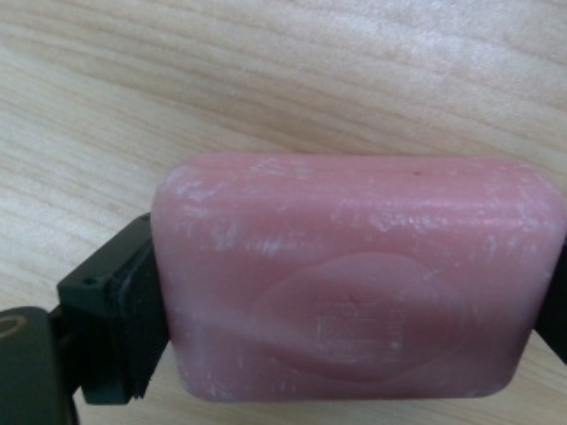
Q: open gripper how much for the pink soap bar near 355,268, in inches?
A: approximately 2 inches
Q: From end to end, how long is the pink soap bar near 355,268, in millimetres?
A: approximately 72 millimetres
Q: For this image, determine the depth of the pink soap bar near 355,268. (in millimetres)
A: approximately 66 millimetres
